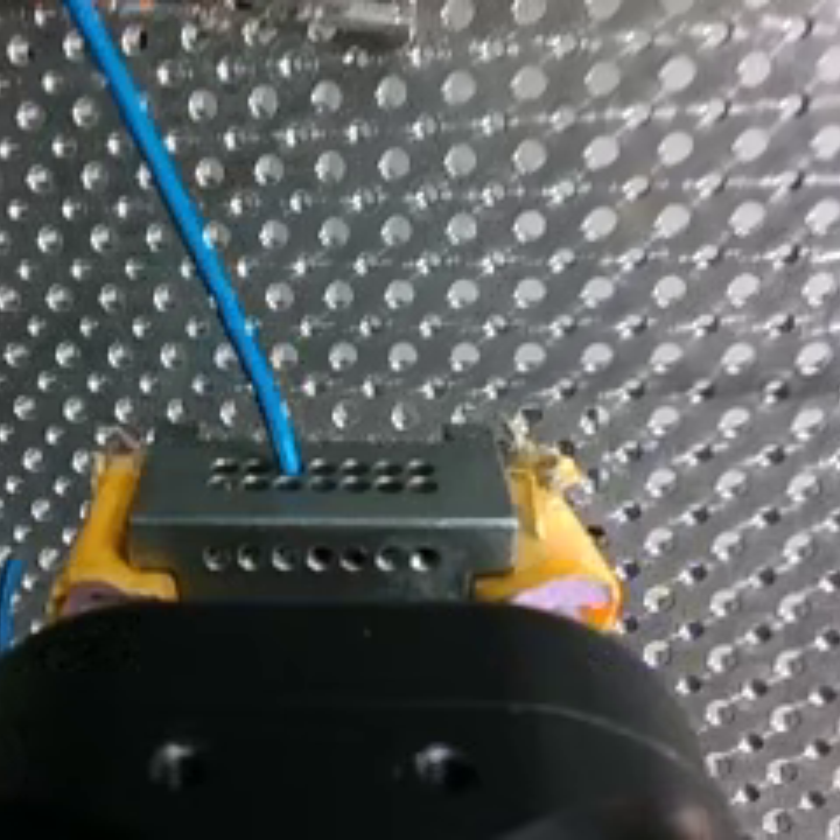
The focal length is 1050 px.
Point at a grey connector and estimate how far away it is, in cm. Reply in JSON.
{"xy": [281, 544], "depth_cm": 11.6}
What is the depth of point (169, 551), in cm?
11.7
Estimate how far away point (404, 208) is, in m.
0.323
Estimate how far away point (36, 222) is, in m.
0.358
